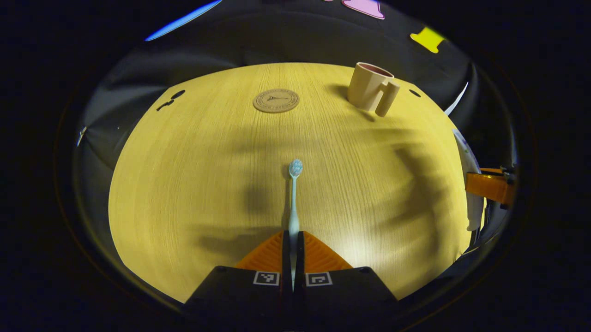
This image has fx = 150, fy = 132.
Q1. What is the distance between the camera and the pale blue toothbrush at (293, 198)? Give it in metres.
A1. I'd estimate 0.159 m.

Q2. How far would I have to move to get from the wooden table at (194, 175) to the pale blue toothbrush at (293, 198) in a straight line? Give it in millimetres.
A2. Around 146 mm, point to point.

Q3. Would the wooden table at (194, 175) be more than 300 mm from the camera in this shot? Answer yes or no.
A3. No.

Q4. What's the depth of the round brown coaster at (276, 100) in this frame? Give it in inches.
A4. Depth: 10.3 in.

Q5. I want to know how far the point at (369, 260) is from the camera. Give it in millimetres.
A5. The camera is 127 mm from the point at (369, 260).

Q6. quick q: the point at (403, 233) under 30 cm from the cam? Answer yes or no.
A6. Yes.

